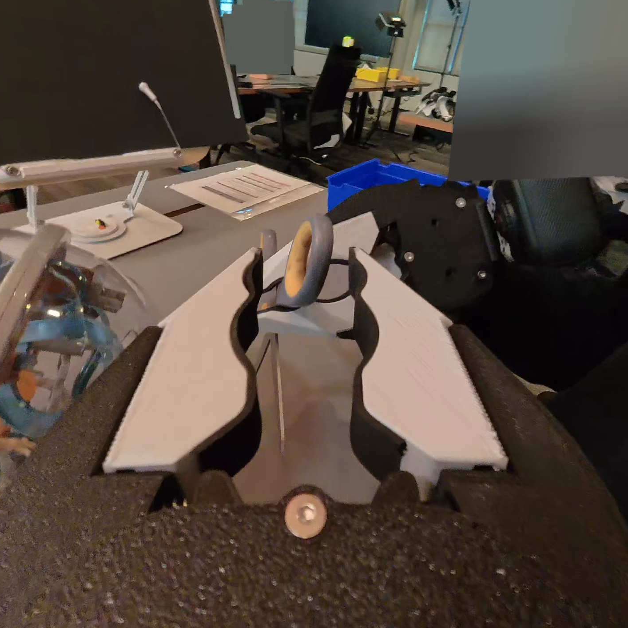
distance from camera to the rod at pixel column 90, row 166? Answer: Roughly 40.9 cm from the viewpoint.
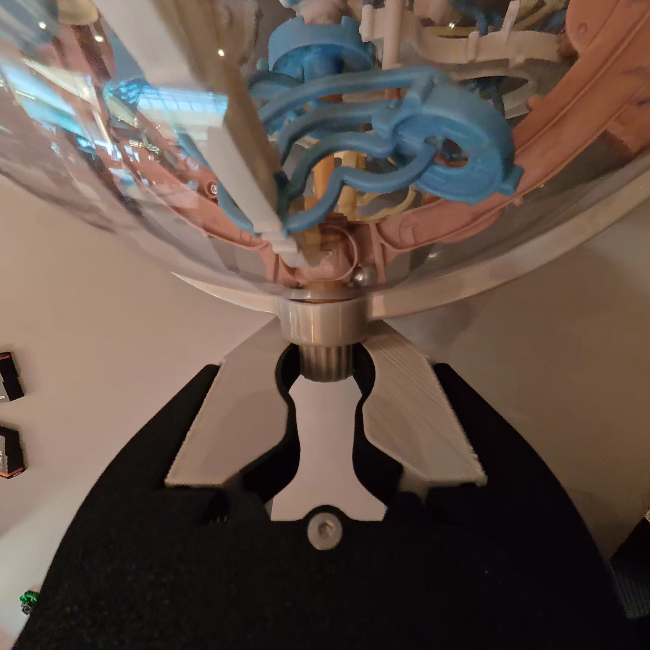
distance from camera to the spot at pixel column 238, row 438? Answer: Roughly 7.1 cm from the viewpoint.
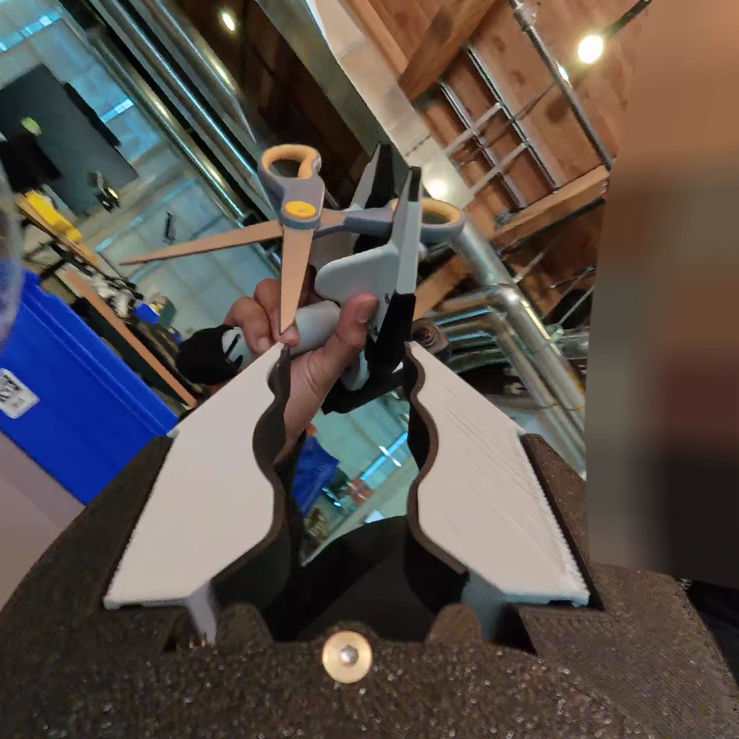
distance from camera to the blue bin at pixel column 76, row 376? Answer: Roughly 40.6 cm from the viewpoint.
